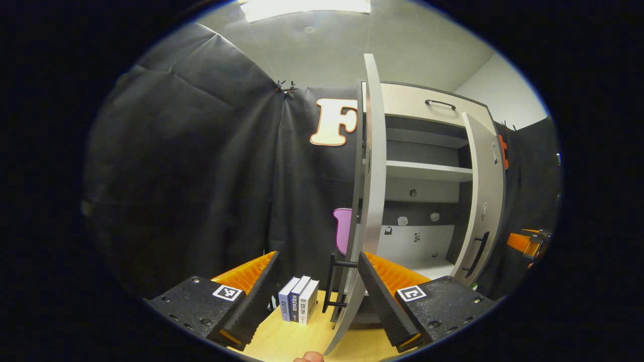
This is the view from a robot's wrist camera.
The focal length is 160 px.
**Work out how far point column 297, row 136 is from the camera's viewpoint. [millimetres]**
733 millimetres.

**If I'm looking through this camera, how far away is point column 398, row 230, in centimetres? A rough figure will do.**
59 centimetres.

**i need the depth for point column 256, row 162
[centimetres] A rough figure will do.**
58 centimetres.

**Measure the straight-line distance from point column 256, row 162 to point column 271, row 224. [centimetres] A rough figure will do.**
31 centimetres.

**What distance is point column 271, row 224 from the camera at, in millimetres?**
657 millimetres.

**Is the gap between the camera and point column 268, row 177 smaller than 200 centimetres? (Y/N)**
Y.

